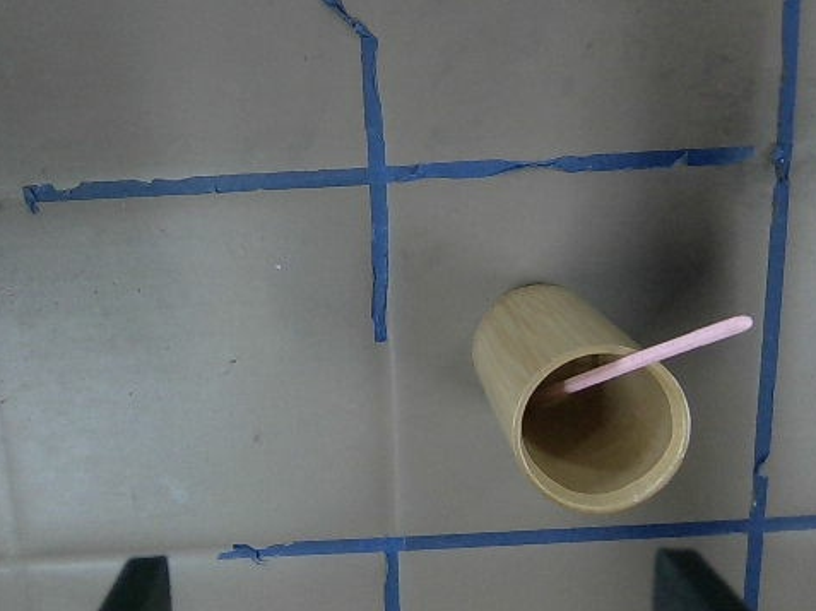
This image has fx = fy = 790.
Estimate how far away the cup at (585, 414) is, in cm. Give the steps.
True span ≈ 13.8 cm
Opposite edges: (479, 324), (666, 483)
Span in the image = √((666 - 479)² + (483 - 324)²) = 245 px
Distance = focal length · true span / span in the image = 790 · 13.8 / 245 = 44.5 cm
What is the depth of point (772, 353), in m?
0.487
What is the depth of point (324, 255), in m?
0.473
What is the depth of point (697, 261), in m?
0.474
